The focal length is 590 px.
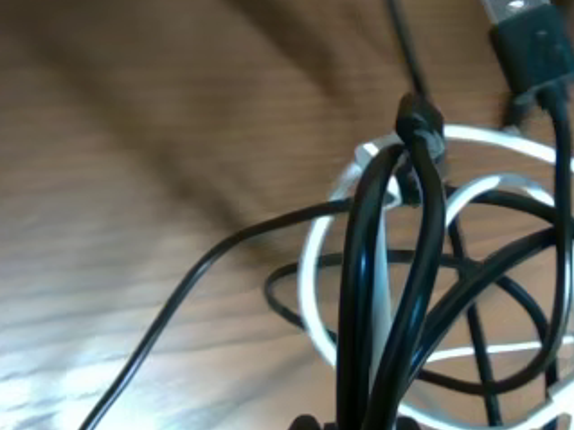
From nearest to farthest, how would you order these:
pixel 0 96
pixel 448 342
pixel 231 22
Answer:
pixel 0 96
pixel 231 22
pixel 448 342

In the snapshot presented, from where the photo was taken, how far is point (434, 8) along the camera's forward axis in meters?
0.244

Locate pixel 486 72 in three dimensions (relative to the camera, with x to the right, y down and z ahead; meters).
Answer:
(0.090, -0.064, 0.258)

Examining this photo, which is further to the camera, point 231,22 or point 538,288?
point 538,288

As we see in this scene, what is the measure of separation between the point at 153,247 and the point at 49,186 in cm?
3.7

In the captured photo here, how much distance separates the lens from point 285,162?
22.2cm

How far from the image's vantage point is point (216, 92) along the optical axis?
0.209 metres

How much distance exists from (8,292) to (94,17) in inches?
3.49

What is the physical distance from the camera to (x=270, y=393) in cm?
22.7

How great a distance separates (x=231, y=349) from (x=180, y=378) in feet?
0.067

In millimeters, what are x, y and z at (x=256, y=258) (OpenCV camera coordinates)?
(-11, 16, 220)

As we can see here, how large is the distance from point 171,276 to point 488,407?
14.9cm

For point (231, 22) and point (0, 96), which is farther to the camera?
point (231, 22)

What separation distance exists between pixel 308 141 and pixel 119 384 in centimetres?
10.9

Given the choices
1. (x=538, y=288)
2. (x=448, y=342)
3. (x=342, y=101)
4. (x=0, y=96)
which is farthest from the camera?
(x=538, y=288)

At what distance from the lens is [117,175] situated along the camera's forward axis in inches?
7.80

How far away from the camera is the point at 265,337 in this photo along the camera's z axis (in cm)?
22.4

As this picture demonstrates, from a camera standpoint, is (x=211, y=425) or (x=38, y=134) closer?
(x=38, y=134)

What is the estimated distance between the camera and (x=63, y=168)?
19.2 cm

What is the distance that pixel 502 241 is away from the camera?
270 millimetres

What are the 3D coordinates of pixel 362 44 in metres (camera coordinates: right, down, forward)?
(0.030, -0.067, 0.231)

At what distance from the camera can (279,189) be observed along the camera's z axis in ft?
0.727
